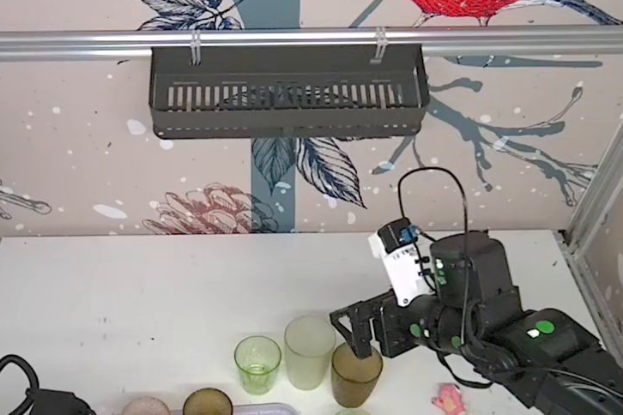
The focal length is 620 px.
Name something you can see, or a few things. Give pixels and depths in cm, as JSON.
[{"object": "small pink toy", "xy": [448, 398], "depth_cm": 97.5}, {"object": "black hanging wire basket", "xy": [196, 91], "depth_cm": 95.3}]
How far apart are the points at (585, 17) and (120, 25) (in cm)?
70.1
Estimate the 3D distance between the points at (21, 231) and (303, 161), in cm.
57.8
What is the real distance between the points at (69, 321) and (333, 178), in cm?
55.0
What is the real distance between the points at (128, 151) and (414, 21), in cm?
52.3
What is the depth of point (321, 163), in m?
1.152
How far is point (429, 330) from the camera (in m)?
0.658
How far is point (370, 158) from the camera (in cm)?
114.5
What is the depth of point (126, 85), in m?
1.009
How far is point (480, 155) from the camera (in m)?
1.138
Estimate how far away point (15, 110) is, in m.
1.047
